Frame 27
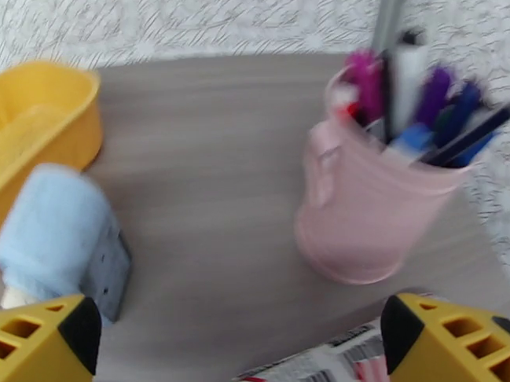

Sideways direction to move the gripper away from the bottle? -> right
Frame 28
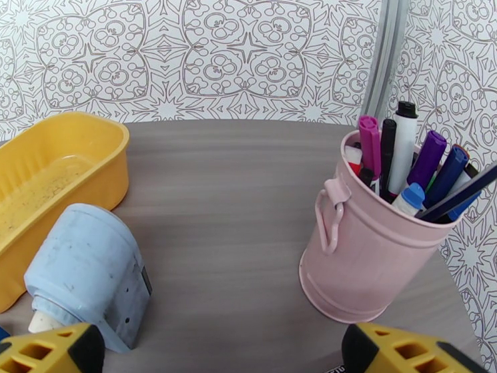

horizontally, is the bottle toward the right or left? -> left
